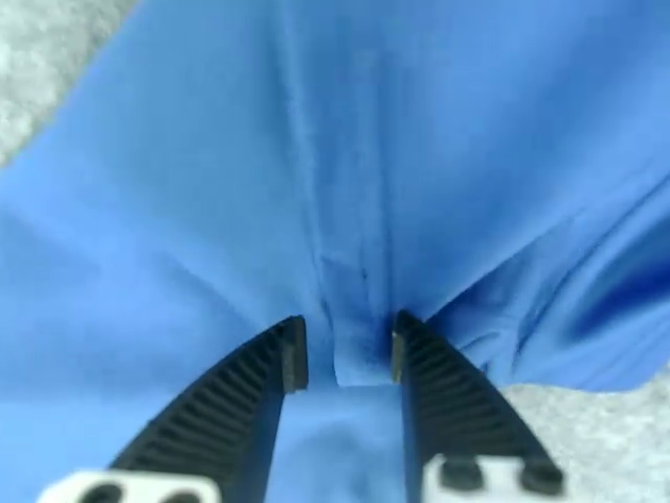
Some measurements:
point (133, 125) distance to camera - 11.2 centimeters
measured distance point (631, 72) to the blue cloth at (345, 262) - 7.8 centimeters
farther from lens, the blue cloth at (345, 262) or point (629, 440) - point (629, 440)
point (332, 226) distance from viewpoint - 12.1 centimeters
distance point (133, 125) to point (540, 127) - 9.5 centimeters
spatial distance point (661, 340) to point (629, 440) - 6.1 centimeters
